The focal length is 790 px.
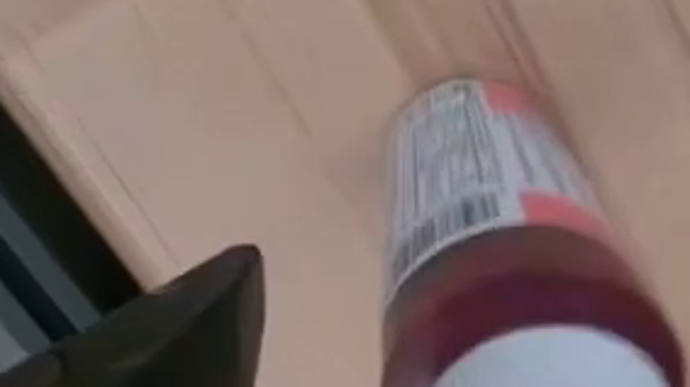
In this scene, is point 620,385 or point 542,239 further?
point 542,239

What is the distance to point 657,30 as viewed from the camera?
5.80 inches

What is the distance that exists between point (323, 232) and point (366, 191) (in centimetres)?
1.4

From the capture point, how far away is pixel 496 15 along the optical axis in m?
0.150

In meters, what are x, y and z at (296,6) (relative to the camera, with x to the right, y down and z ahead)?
(-0.009, -0.036, 0.153)

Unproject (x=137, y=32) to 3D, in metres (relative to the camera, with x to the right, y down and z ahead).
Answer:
(-0.040, -0.031, 0.158)

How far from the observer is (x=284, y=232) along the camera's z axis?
0.564ft

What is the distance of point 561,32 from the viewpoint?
150 mm

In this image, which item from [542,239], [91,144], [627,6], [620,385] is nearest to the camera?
[620,385]

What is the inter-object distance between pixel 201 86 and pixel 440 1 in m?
0.050

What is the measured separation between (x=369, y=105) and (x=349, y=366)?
0.203 ft

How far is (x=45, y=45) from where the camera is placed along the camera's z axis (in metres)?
0.160

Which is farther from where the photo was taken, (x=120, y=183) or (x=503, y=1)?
(x=120, y=183)

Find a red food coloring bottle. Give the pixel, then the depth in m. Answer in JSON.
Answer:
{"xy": [515, 307], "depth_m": 0.090}

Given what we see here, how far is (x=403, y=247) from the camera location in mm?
115

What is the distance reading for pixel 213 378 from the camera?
0.285 feet

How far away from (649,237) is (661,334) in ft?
0.259

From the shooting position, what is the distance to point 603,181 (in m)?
0.161
